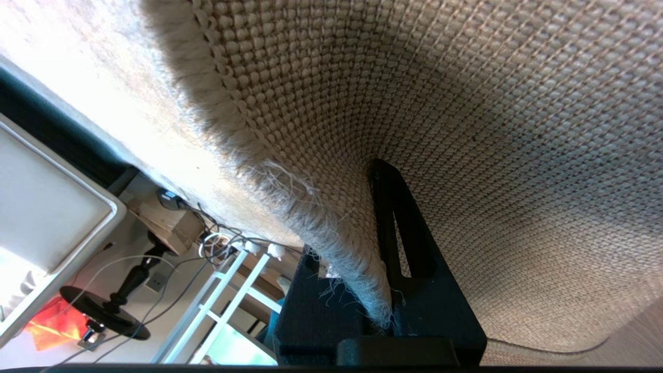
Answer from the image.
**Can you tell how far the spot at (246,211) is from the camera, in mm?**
817 mm

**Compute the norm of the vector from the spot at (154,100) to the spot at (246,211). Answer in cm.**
36.6 cm

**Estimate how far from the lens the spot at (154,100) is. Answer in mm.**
511 mm

